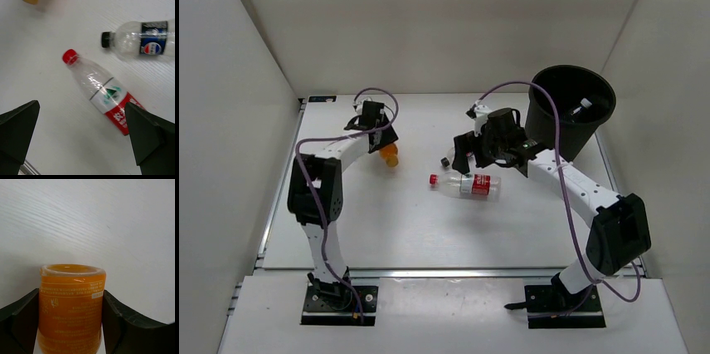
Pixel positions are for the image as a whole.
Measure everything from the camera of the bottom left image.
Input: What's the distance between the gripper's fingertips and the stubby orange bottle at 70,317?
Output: roughly 4.2 centimetres
